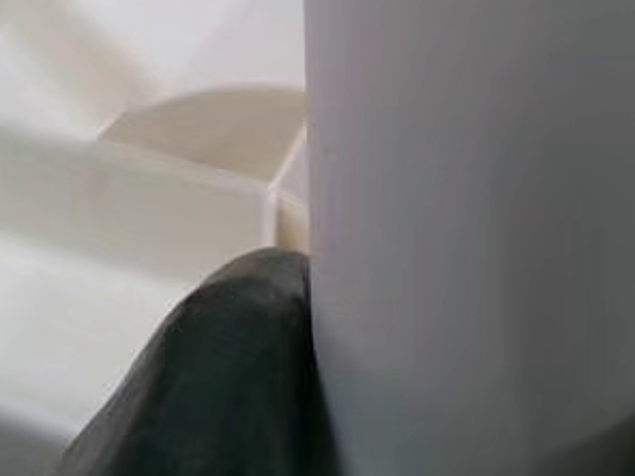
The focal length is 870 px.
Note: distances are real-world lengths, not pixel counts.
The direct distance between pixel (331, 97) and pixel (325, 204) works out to 0.01 m.
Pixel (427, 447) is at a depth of 0.07 m.
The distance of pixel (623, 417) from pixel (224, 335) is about 0.03 m.
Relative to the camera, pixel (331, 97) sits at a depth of 0.06 m.
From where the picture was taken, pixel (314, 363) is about 0.07 m away.
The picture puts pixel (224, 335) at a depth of 0.07 m.
